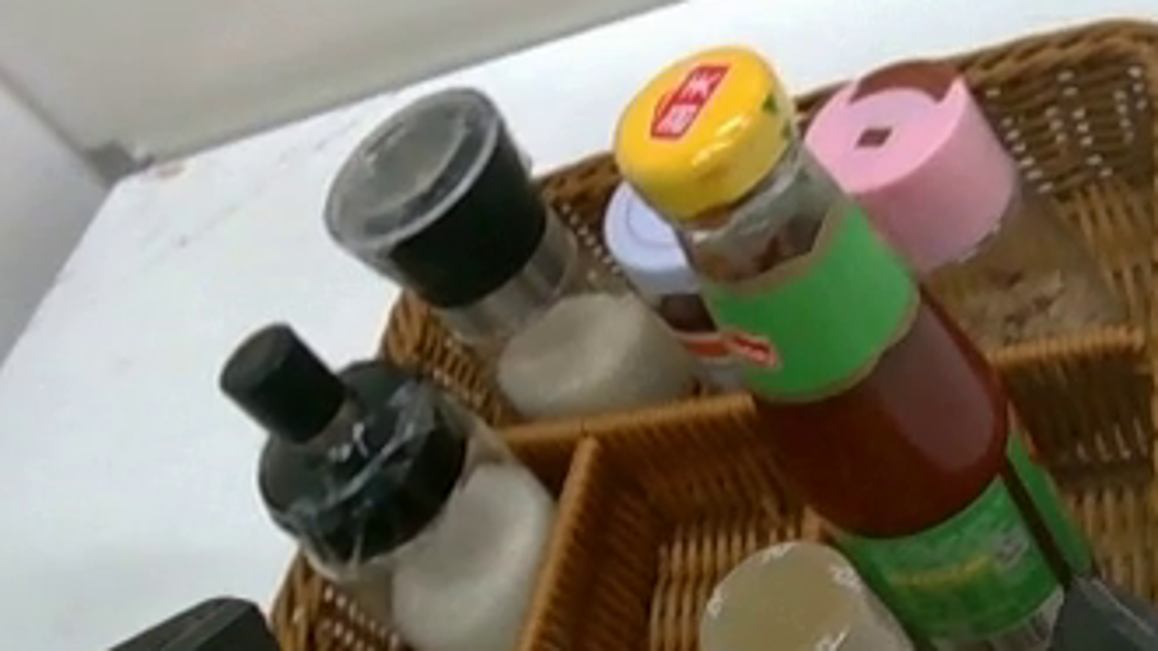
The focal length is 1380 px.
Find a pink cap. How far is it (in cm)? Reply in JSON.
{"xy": [904, 141], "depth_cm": 34.3}
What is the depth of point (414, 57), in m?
0.801
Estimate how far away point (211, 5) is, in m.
0.800
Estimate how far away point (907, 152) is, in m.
0.341
